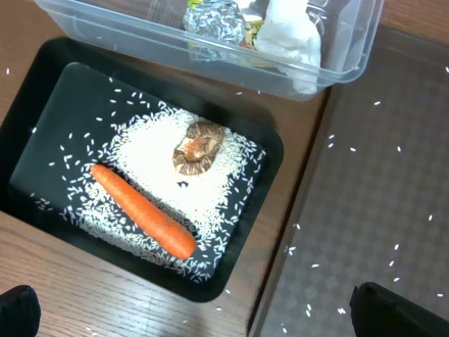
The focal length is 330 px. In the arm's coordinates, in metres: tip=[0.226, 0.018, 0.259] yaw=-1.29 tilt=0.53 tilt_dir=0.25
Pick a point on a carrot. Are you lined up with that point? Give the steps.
Carrot: pixel (158, 225)
Spot straight below the gripper: (191, 235)
Gap right in the image: about -0.033 m
Gap up in the image: about 0.011 m
Image right, in the arm's axes = (cos(yaw), sin(yaw)) = (cos(-1.29), sin(-1.29)) = (0.277, -0.961)
Image up, in the arm's axes = (-sin(yaw), cos(yaw)) = (0.961, 0.277)
Move = gap right * image right + gap up * image up = -0.033 * (0.277, -0.961) + 0.011 * (0.961, 0.277) = (0.001, 0.035) m
Target = tip + move = (0.226, 0.018) + (0.001, 0.035) = (0.227, 0.053) m
Distance to move = sqrt(0.001^2 + 0.035^2) = 0.035 m
Lined up (within 0.02 m)? 0.035 >= 0.02, so no
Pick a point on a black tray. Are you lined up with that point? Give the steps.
Black tray: pixel (63, 52)
Spot straight below the gripper: (191, 235)
Gap right in the image: about -0.142 m
Gap up in the image: about 0.198 m
Image right, in the arm's axes = (cos(yaw), sin(yaw)) = (cos(-1.29), sin(-1.29)) = (0.277, -0.961)
Image up, in the arm's axes = (-sin(yaw), cos(yaw)) = (0.961, 0.277)
Move = gap right * image right + gap up * image up = -0.142 * (0.277, -0.961) + 0.198 * (0.961, 0.277) = (0.151, 0.191) m
Target = tip + move = (0.226, 0.018) + (0.151, 0.191) = (0.377, 0.209) m
Distance to move = sqrt(0.151^2 + 0.191^2) = 0.243 m
Lined up (within 0.02 m)? 0.243 >= 0.02, so no
